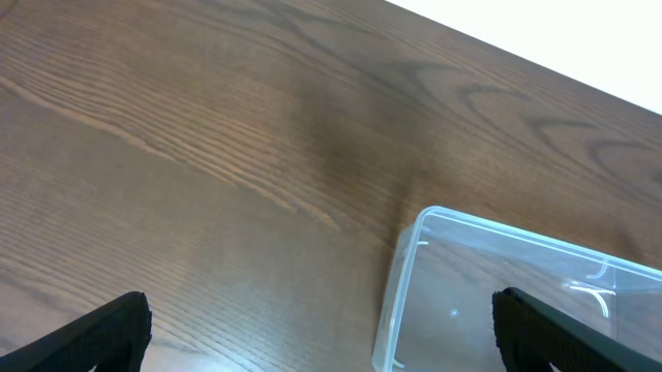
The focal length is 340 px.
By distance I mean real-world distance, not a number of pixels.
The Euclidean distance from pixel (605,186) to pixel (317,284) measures 427 mm.
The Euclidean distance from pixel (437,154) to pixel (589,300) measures 265 mm.
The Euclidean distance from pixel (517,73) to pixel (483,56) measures 58 mm.
